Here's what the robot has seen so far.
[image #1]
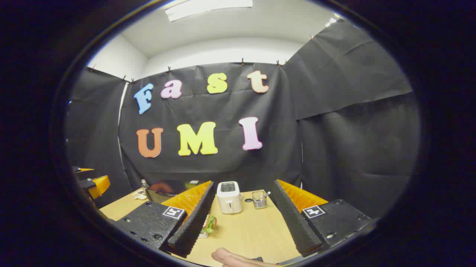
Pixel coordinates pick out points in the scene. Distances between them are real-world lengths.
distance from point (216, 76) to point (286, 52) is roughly 135.9 cm
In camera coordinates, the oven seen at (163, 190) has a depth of 49.3 cm.
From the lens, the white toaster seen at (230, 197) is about 53.4 cm away.
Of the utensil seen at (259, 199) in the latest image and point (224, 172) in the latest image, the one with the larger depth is point (224, 172) in the latest image.
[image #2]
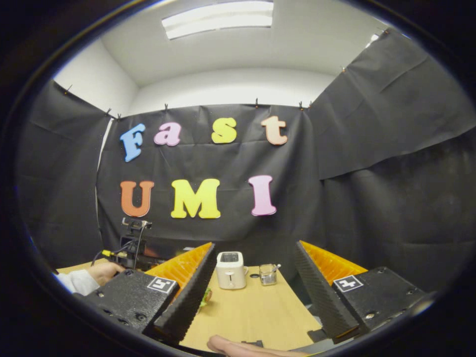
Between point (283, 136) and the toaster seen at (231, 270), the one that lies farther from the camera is point (283, 136).
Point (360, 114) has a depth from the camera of 59.8 cm.
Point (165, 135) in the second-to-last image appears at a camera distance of 92.2 cm.
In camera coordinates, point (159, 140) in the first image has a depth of 90.8 cm.
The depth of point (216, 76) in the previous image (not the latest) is 102.2 cm.
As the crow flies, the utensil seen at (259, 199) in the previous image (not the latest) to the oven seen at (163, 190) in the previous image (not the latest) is 54.7 cm.
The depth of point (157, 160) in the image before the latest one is 89.0 cm.
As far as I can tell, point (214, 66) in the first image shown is 102.3 cm from the camera.
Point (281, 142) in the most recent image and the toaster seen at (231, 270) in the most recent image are 101.6 cm apart.
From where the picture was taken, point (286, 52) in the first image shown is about 134.1 cm away.
